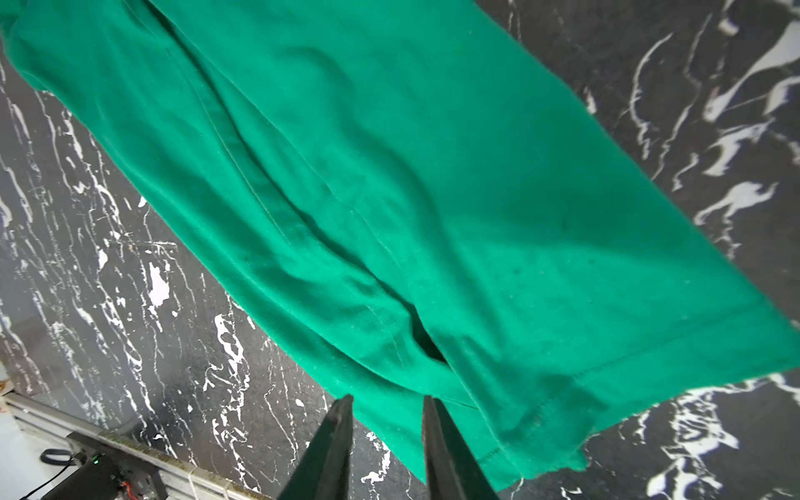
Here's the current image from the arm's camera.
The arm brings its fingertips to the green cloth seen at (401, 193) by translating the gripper 0.005 meters to the right, 0.051 meters up and 0.074 meters forward.
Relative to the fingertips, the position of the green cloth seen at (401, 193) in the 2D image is higher.
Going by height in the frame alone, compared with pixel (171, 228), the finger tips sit lower.
